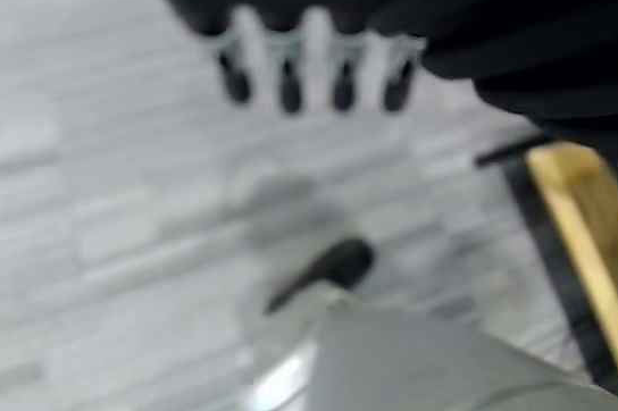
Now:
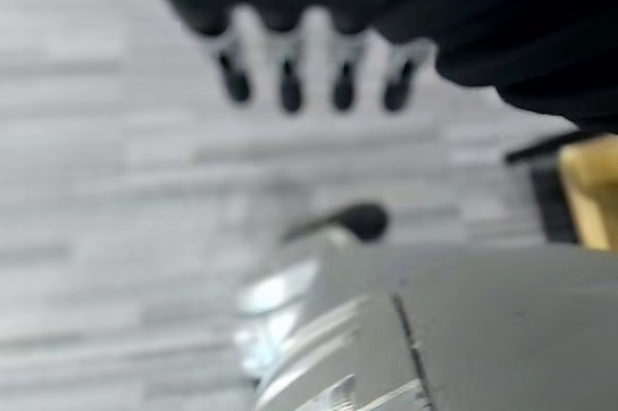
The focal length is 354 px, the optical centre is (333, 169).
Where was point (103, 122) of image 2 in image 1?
[49, 218]
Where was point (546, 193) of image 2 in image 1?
[521, 190]
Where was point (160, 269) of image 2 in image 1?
[145, 365]
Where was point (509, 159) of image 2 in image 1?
[478, 163]
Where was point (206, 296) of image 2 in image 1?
[200, 382]
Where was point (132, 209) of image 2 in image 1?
[100, 307]
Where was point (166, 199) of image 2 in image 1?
[135, 287]
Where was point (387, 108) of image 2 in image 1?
on the gripper
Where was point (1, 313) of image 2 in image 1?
out of view
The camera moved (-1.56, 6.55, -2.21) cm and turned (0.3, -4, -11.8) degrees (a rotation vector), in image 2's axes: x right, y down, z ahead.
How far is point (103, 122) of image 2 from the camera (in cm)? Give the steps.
Same point in image 1: (49, 218)
Lens distortion: small
With the camera's turn undone = (49, 218) rotated by (-0.3, 4, 11.8) degrees = (83, 164)
Disparity in y = 164 - 122 = 42 px
Pixels from centre = 164 - 169 = -5 px
Depth = (focal length * move down - pixels from centre * move ahead) / disparity = (354 * 6.55 - (-5) * (-2.21)) / 42 = (2318.7 - 11.05) / 42 = 2307.65 / 42 = 54.9 cm
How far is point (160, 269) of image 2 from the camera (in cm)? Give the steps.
Same point in image 1: (145, 365)
Lens distortion: small
With the camera's turn undone = (145, 365) rotated by (-0.3, 4, 11.8) degrees = (141, 321)
Disparity in y = 321 - 269 = 52 px
Pixels from centre = 321 - 169 = 152 px
Depth = (focal length * move down - pixels from centre * move ahead) / disparity = (354 * 6.55 - 152 * (-2.21)) / 52 = (2318.7 - (-335.92)) / 52 = 2654.62 / 52 = 51.1 cm
